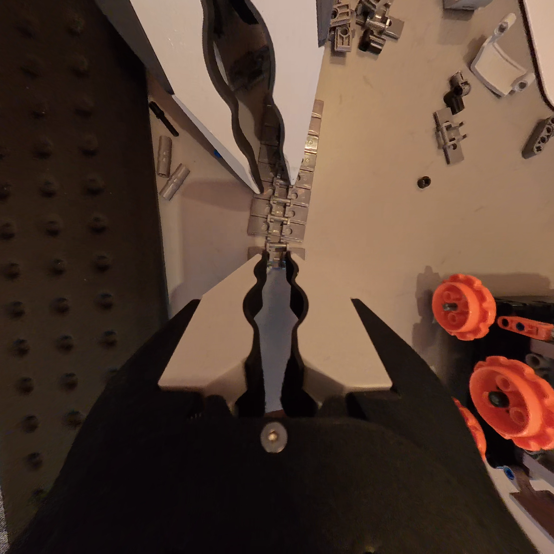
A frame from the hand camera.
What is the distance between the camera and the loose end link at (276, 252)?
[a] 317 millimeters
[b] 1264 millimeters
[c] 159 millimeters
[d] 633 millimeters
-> c
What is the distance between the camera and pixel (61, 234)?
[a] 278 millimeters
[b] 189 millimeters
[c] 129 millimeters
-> c
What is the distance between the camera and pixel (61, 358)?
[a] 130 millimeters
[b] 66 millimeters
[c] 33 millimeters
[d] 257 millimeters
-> a
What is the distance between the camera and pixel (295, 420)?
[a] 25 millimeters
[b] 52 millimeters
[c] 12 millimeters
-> b
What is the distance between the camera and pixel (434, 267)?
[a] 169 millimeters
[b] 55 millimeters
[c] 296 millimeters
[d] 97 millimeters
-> a
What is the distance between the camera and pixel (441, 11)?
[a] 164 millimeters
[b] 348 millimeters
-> a
